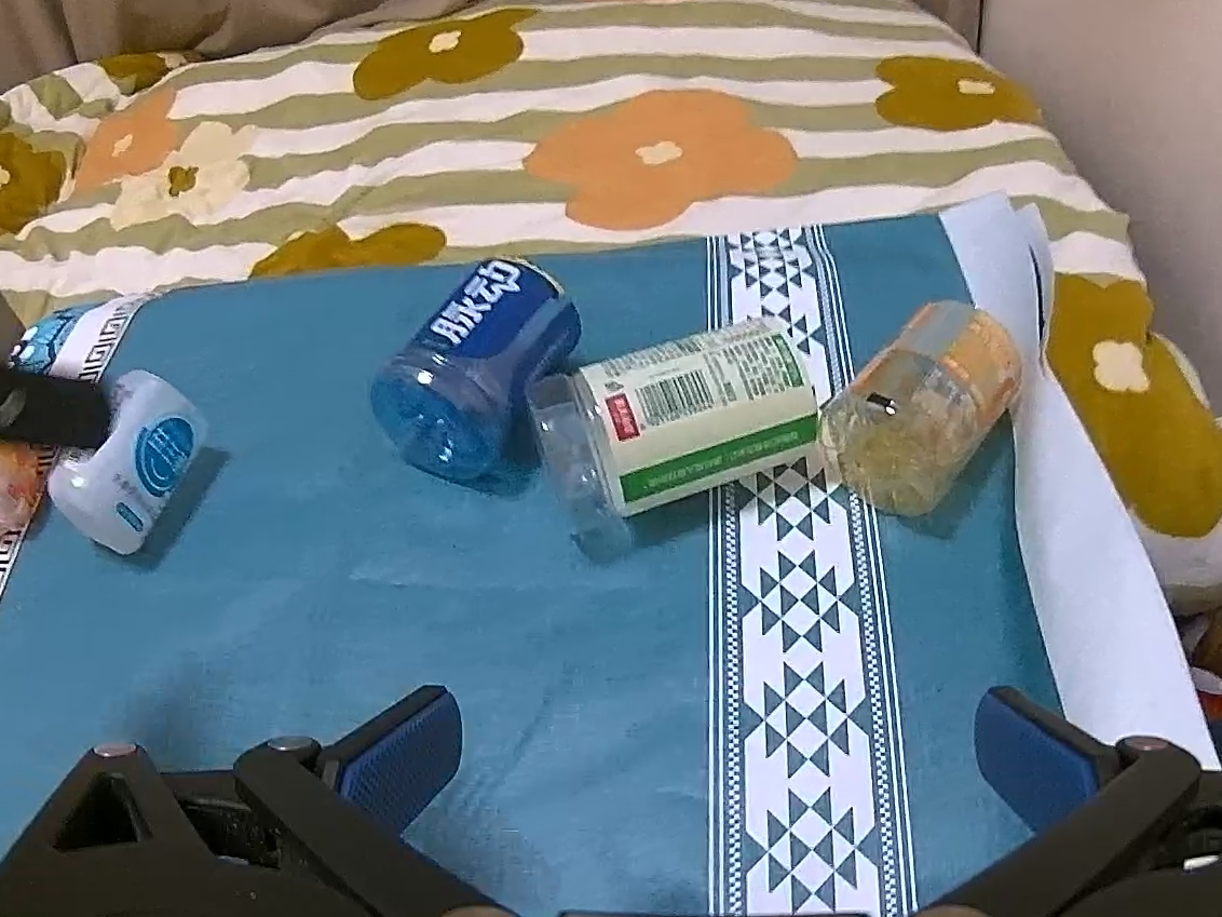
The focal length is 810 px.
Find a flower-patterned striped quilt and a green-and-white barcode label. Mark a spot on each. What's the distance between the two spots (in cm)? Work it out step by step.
Flower-patterned striped quilt: at (657, 89), depth ≈ 90.9 cm
Green-and-white barcode label: at (690, 423), depth ≈ 30.1 cm
Difference in the image plane ≈ 48.8 cm
Depth difference = 90.9 − 30.1 = 60.8 cm
Straight-line distance = √(difference in the image plane² + depth difference²) = √(48.8² + 60.8²) = 78.0 cm
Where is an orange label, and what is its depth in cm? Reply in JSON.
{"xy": [980, 356], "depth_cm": 31.8}
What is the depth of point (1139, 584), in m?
0.25
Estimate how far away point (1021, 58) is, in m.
1.13
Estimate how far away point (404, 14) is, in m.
1.11
